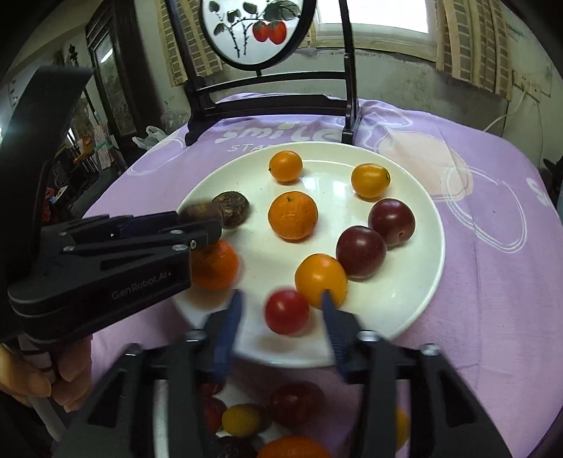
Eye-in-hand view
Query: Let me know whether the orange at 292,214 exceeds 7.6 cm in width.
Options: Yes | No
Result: No
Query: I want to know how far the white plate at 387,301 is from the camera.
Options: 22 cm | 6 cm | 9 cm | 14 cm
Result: 14 cm
